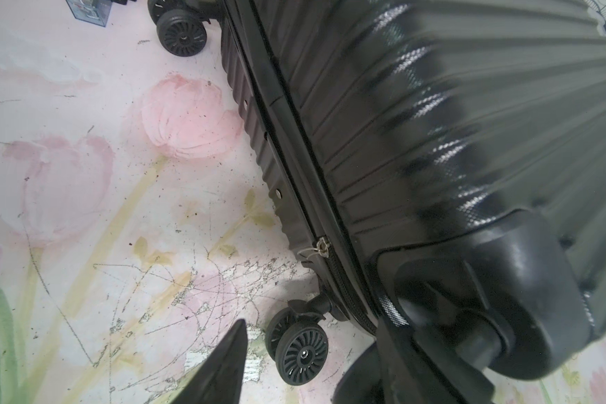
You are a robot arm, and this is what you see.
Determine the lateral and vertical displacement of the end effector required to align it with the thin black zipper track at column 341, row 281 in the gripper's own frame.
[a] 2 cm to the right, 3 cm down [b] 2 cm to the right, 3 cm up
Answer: [a]
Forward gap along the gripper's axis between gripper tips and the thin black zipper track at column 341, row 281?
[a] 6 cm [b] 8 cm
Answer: [a]
